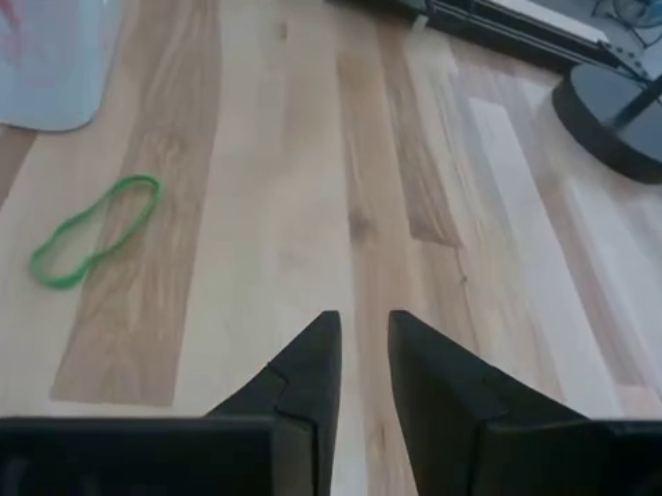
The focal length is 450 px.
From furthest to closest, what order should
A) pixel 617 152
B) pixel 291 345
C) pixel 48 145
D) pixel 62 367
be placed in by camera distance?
pixel 617 152, pixel 48 145, pixel 62 367, pixel 291 345

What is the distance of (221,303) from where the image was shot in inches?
8.63

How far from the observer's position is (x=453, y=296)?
10.90 inches

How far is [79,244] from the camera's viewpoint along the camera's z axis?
20.9 cm

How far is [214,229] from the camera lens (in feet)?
0.791

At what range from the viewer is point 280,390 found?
0.066 metres

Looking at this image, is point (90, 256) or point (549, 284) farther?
point (549, 284)

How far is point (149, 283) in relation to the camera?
0.212 meters

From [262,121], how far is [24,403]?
210 mm

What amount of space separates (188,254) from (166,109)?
0.348 ft

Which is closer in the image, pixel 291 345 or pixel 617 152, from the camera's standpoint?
pixel 291 345

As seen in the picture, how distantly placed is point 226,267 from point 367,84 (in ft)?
0.719

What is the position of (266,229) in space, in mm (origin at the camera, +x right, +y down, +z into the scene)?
(-36, -10, 254)

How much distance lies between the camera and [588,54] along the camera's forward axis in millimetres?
558

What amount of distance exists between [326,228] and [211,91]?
125 mm

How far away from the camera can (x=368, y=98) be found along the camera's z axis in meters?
0.361

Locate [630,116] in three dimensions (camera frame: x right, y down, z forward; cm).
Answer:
(30.8, -13.6, 46.5)
